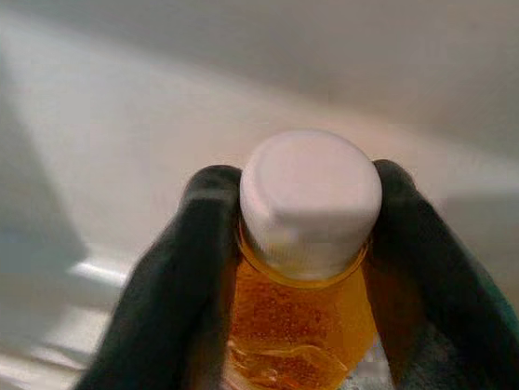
Measured from the camera, the white cap @ column 311, row 191 is 7.2 cm away.
The breadth of the white cap @ column 311, row 191 is about 2.7 cm.
The camera sees the orange bottle @ column 302, row 330 at a depth of 9.4 cm.
